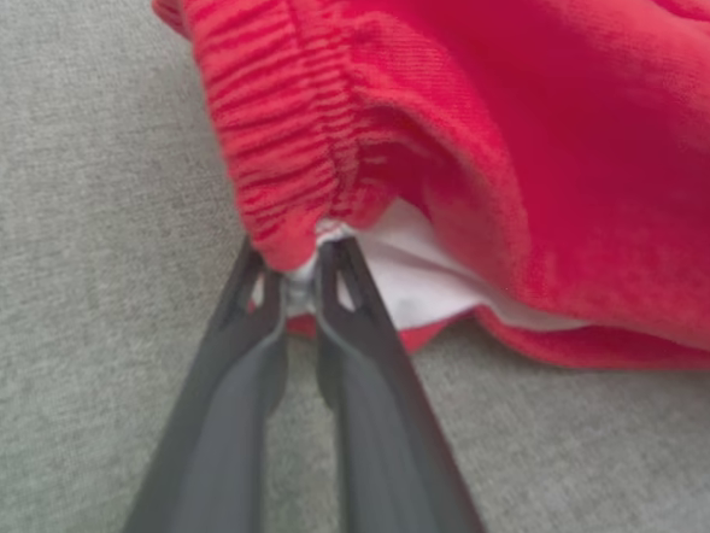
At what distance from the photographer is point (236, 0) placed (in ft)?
0.258

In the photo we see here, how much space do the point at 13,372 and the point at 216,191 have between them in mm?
58

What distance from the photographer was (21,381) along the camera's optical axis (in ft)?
0.363

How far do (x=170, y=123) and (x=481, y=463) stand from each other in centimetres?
10.9

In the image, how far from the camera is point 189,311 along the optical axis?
12.4 centimetres

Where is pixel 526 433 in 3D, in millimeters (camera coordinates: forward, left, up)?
(126, -34, -33)

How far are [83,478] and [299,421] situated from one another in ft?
0.128

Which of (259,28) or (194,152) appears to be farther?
(194,152)

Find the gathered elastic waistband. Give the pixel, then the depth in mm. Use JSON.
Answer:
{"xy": [280, 105], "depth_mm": 81}

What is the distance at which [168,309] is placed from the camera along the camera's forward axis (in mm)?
124

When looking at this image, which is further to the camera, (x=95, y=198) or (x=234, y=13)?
(x=95, y=198)

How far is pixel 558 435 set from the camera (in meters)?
0.127

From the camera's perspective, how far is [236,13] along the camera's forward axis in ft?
0.258

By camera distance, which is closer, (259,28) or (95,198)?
(259,28)

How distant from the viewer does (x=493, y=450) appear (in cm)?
12.3

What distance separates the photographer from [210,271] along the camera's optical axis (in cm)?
13.0

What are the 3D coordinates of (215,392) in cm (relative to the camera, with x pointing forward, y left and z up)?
(6.9, 1.6, -1.4)

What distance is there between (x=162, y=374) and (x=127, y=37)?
0.363 ft
